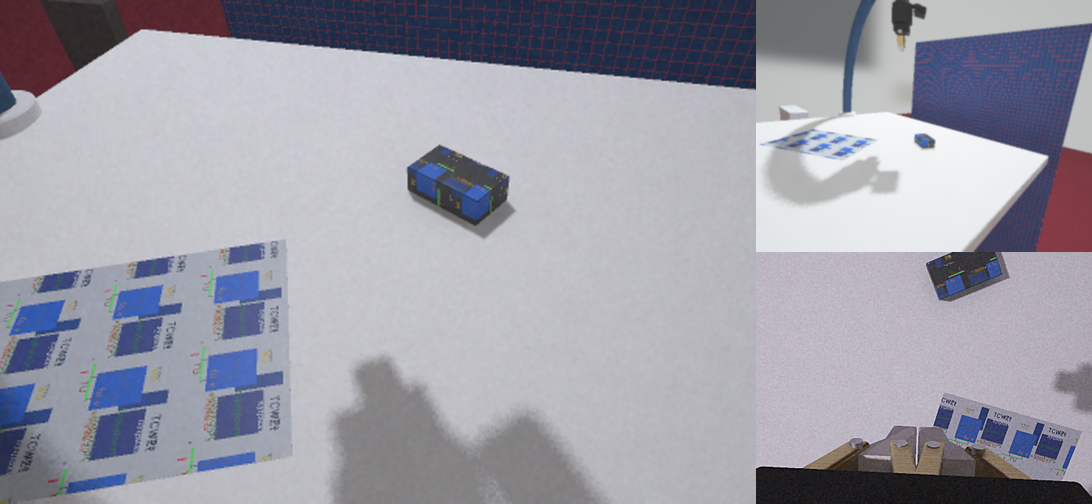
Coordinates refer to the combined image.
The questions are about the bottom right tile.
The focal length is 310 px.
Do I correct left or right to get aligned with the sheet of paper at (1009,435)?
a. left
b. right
b
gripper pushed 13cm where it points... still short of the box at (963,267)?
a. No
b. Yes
b
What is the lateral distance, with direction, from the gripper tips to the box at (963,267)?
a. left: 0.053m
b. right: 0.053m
b
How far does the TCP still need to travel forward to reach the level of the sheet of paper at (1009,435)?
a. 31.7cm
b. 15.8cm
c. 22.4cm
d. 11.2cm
a
